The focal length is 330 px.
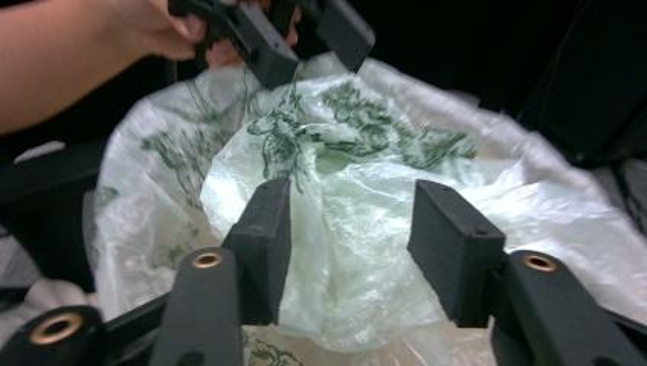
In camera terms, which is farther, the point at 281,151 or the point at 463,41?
the point at 463,41

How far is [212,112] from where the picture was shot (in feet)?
0.535

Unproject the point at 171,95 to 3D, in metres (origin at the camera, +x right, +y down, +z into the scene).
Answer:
(-0.075, -0.043, 0.163)

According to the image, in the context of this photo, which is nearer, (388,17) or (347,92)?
(347,92)

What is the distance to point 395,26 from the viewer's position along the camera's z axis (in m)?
1.489

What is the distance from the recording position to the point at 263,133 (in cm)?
14.8

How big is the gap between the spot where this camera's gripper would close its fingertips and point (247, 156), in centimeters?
5.3

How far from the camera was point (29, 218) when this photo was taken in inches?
16.46

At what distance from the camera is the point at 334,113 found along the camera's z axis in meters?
0.155

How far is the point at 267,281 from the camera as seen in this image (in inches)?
2.89

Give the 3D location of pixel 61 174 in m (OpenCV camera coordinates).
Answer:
(-0.331, -0.010, 0.417)

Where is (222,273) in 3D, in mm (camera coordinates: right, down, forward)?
(-20, 18, 65)

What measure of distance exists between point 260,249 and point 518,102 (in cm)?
197.2

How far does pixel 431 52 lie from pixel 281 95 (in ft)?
5.504

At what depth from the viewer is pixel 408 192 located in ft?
0.402

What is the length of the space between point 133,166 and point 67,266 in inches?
18.00

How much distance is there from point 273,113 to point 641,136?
1982 millimetres

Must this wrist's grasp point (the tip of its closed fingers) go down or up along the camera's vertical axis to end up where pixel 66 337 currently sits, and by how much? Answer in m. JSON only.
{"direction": "down", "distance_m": 0.019}

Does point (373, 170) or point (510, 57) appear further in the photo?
point (510, 57)

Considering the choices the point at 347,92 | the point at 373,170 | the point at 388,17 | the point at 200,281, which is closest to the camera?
the point at 200,281

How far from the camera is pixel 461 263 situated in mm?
74

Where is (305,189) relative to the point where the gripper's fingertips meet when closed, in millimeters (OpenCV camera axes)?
(-15, -4, 14)

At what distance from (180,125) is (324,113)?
6.9 cm

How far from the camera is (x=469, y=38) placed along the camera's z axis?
1.619 meters

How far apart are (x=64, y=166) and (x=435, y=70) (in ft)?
5.481

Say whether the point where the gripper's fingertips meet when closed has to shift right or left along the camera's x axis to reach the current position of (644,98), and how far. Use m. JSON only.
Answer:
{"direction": "right", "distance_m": 1.251}

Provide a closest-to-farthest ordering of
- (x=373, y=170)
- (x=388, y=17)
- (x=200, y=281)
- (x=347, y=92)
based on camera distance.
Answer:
(x=200, y=281) < (x=373, y=170) < (x=347, y=92) < (x=388, y=17)
